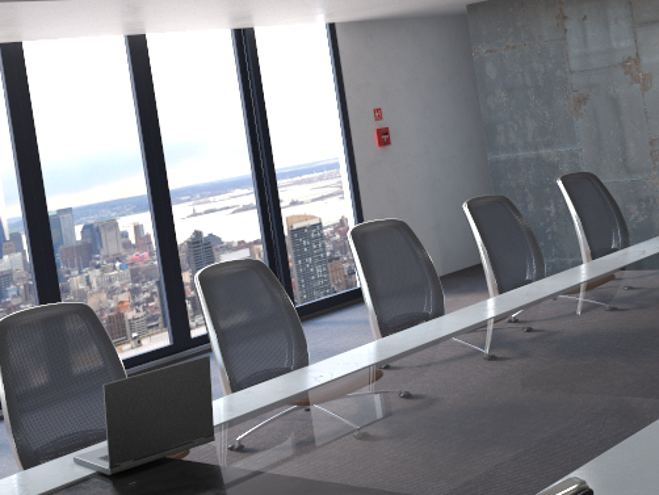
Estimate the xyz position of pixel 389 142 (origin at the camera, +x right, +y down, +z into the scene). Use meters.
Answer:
(0.56, -0.99, 11.00)

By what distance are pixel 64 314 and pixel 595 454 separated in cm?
209

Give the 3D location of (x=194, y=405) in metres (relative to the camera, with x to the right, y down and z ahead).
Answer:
(-0.42, 0.48, 3.62)

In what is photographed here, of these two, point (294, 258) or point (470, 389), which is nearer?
point (470, 389)

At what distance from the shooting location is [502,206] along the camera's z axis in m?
6.31

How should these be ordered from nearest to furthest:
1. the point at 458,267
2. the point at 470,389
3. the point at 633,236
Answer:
the point at 470,389 → the point at 633,236 → the point at 458,267

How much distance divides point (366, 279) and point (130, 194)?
3808 mm

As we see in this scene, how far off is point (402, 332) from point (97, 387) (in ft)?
4.54

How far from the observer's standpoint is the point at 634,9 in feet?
31.3

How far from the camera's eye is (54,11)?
6.55 metres

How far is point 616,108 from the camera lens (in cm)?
981

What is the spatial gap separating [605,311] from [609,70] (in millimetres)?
5336

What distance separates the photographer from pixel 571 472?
2973 mm

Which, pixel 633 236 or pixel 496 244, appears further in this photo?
pixel 633 236

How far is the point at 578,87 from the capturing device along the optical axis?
10.0 m

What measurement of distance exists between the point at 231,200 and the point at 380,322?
4.34 meters

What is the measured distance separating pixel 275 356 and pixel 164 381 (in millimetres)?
1357

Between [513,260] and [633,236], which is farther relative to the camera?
[633,236]

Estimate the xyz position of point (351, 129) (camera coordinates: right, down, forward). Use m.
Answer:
(0.20, -1.09, 10.68)

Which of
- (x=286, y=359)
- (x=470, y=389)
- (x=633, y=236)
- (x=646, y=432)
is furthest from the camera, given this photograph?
(x=633, y=236)

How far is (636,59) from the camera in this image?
31.5 feet

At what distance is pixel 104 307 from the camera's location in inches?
342

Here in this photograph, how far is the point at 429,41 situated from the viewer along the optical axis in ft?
38.0
